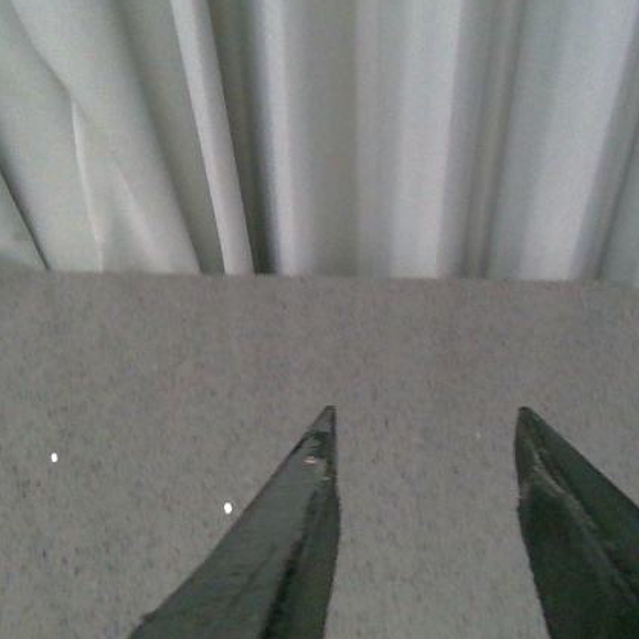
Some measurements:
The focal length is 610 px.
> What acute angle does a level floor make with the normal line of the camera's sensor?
36 degrees
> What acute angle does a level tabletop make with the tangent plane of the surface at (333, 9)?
87 degrees
